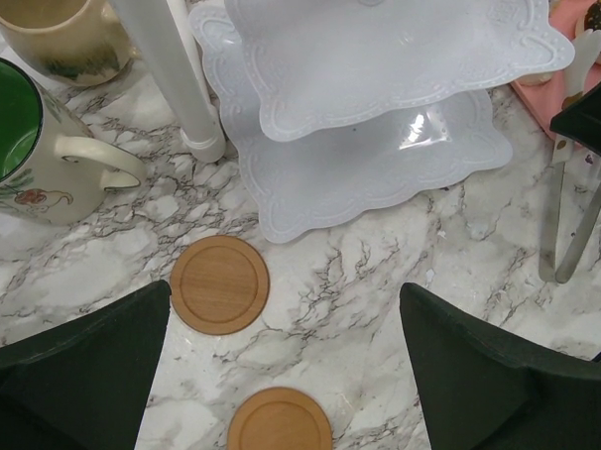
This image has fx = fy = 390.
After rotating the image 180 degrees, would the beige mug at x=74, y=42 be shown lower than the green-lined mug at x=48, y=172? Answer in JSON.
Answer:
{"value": "yes"}
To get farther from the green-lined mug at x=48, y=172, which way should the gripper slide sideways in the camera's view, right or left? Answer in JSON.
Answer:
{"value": "right"}
